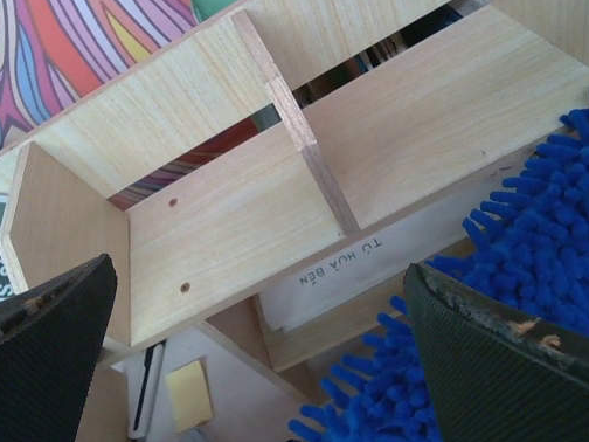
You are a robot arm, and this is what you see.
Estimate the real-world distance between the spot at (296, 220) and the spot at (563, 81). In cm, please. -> 20.1 centimeters.
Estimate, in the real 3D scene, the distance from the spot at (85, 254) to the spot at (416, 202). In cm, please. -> 24.4 centimeters.
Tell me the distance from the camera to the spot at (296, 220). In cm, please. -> 34.0 centimeters.
